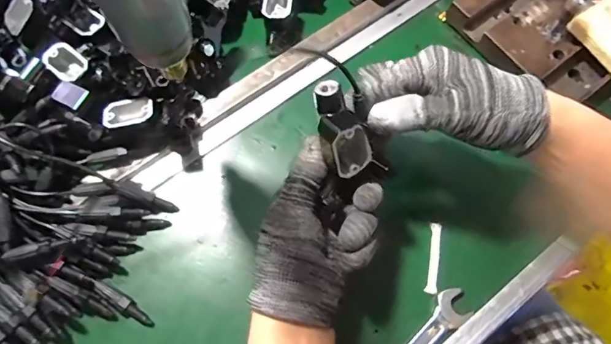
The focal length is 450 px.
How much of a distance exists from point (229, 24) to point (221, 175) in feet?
0.518

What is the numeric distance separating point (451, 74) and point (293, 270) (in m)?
0.163

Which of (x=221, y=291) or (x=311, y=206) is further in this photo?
(x=221, y=291)

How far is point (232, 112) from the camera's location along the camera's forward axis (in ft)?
1.367

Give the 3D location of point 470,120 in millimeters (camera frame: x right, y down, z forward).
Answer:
(104, -33, 280)

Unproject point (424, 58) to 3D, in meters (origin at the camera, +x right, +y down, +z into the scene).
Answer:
(0.079, -0.075, 0.298)

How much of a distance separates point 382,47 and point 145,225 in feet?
0.929

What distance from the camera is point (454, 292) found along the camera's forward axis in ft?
1.185

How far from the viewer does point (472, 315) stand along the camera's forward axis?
35.1 cm

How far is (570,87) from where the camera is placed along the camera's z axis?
42.4 cm

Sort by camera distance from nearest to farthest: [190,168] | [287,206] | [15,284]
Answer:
[287,206] < [15,284] < [190,168]

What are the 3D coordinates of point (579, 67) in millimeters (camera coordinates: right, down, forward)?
(266, -101, 434)

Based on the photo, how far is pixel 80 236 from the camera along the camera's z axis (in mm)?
345

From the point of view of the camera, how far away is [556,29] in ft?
1.351

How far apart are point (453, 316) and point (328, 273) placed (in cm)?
12.5

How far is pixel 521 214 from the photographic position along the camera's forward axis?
392 mm

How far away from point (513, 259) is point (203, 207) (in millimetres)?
264

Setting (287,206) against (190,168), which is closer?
(287,206)

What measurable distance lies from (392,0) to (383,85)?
0.672 ft

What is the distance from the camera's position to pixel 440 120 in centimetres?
28.4

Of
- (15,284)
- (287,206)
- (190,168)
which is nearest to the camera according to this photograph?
(287,206)

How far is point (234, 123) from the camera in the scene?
1.363ft
